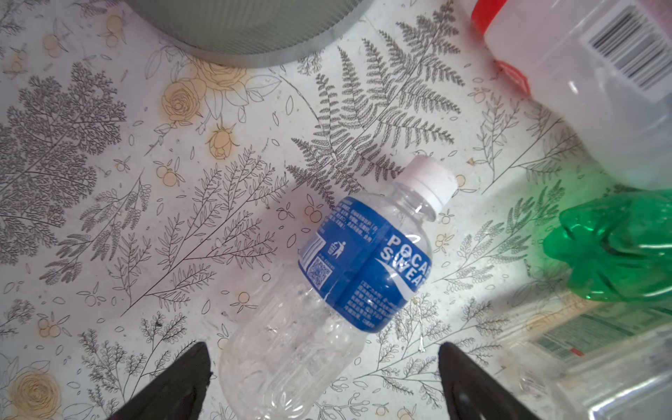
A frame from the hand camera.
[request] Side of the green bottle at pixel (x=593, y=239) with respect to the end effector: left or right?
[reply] right
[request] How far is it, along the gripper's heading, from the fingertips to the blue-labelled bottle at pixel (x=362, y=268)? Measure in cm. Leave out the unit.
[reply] 2.8
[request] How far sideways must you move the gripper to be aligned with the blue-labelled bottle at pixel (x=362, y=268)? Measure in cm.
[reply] 1.8 to the right
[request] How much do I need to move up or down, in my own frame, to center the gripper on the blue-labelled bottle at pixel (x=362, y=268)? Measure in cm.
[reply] 1.9 up
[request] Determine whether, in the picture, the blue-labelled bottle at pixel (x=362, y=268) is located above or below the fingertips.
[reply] above
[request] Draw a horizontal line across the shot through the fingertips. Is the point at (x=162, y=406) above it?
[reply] no
